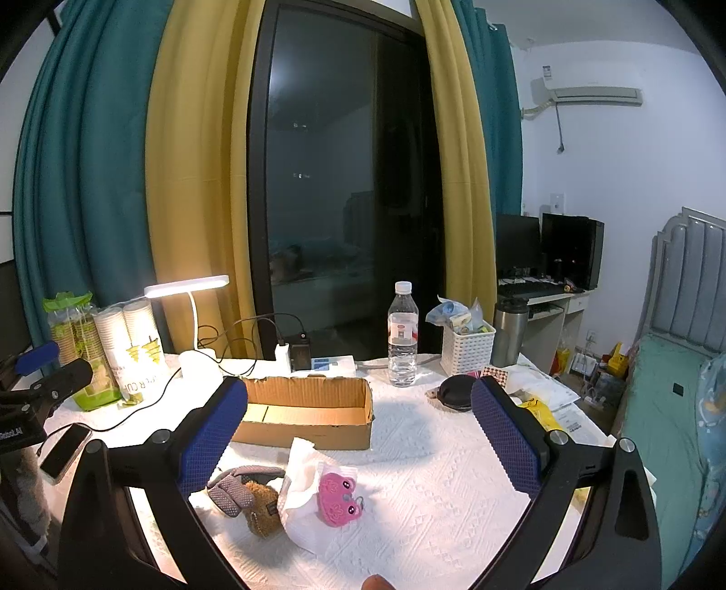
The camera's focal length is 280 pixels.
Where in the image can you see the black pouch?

(x=456, y=393)

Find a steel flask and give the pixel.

(x=508, y=331)

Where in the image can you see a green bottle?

no green bottle visible

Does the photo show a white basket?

yes

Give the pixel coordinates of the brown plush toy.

(x=261, y=504)

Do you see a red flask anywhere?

no

